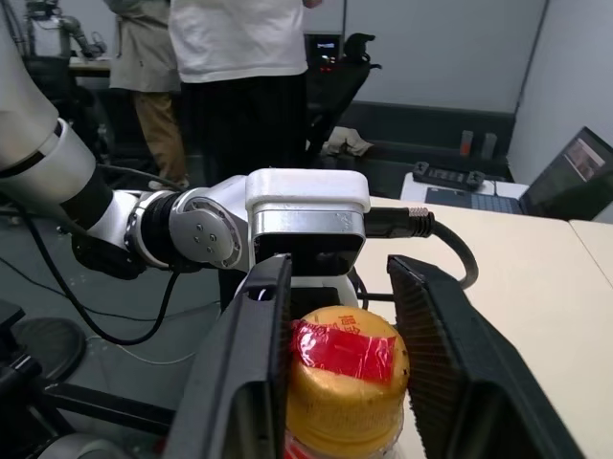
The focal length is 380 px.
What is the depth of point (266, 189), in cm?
13.3
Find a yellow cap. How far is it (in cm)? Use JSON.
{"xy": [346, 382], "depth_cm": 7.8}
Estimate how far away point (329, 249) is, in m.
0.136
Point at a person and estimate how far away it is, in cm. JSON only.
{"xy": [239, 56], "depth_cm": 88.0}
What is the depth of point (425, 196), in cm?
99.1
